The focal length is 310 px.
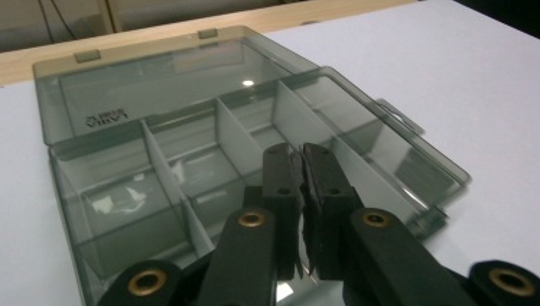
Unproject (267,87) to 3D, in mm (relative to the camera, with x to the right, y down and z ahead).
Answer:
(-2, -47, 224)

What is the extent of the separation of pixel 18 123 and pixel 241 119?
162 millimetres

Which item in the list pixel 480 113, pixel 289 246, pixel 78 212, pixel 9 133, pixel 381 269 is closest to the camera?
pixel 381 269

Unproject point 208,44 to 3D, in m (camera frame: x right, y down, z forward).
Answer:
(-0.063, -0.112, 0.319)

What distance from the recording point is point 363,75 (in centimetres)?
31.8

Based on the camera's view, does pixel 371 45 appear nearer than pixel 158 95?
No

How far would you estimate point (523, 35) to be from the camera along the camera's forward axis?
433mm

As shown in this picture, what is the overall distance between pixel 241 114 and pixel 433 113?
0.180m

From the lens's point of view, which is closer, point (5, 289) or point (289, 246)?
point (289, 246)

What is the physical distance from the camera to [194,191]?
7.83 inches

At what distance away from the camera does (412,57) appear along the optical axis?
0.356 m

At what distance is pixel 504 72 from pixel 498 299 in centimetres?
39.5

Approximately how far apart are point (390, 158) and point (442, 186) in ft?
0.137

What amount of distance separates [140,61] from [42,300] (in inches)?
8.18

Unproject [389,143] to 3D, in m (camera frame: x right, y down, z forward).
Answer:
(0.083, -0.007, 0.218)

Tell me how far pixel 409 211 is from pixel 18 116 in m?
0.273

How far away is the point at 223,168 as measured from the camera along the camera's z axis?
8.40 inches

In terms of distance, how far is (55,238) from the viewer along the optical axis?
0.557 ft

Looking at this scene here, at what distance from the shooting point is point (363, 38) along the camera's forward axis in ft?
1.226

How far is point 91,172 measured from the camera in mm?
193

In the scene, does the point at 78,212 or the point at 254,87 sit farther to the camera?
the point at 254,87

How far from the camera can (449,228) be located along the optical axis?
0.204 m

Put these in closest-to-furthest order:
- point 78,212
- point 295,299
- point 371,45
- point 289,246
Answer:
point 289,246
point 295,299
point 78,212
point 371,45
